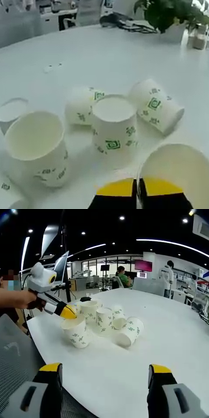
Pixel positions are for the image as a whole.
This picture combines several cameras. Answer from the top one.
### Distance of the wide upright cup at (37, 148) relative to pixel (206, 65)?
0.588 m

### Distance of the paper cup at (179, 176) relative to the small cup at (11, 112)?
0.210 m

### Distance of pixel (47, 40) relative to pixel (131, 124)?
0.821 m

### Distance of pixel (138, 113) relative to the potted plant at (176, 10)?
0.591 m

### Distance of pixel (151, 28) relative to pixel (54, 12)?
2.658 m

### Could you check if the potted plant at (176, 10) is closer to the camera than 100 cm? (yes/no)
Yes

